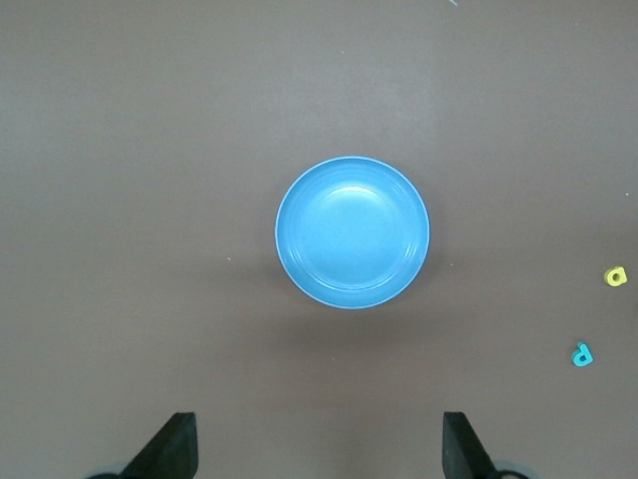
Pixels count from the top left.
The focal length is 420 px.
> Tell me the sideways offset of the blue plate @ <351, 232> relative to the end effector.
1.6cm right
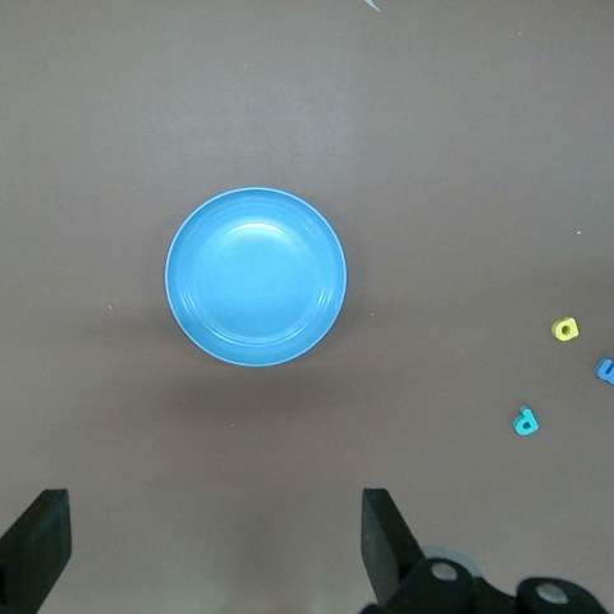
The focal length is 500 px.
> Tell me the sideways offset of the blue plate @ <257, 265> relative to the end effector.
2.0cm right
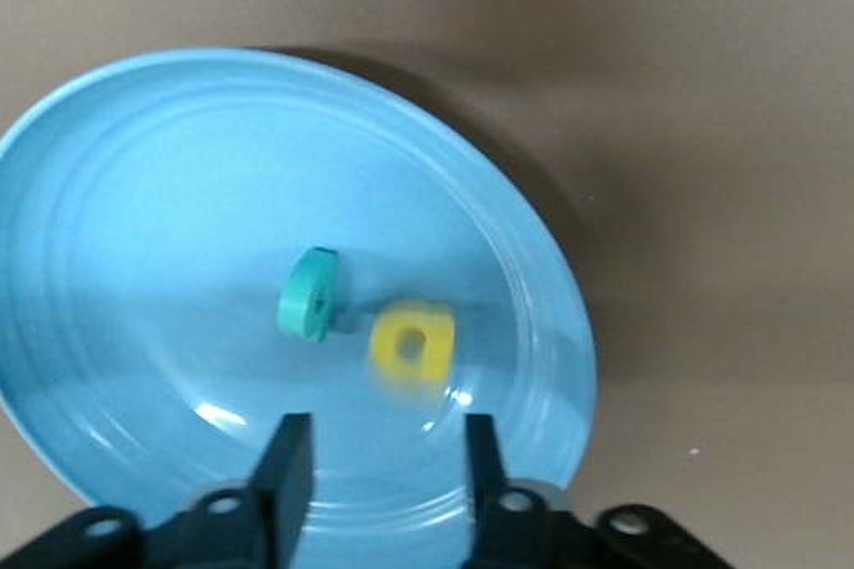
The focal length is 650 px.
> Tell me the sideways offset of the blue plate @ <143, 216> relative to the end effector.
7.8cm left
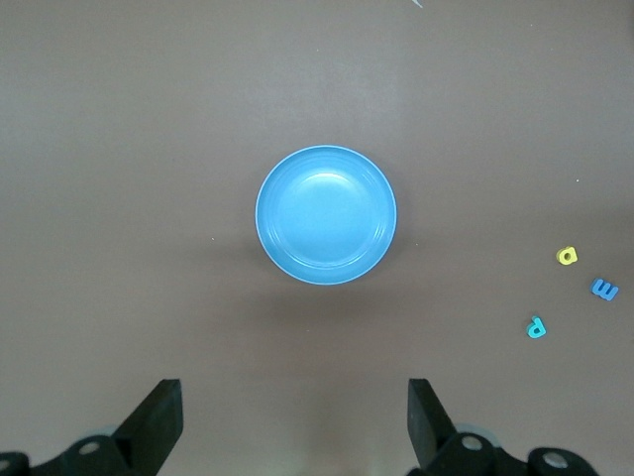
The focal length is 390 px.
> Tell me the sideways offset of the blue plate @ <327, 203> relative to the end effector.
2.0cm right
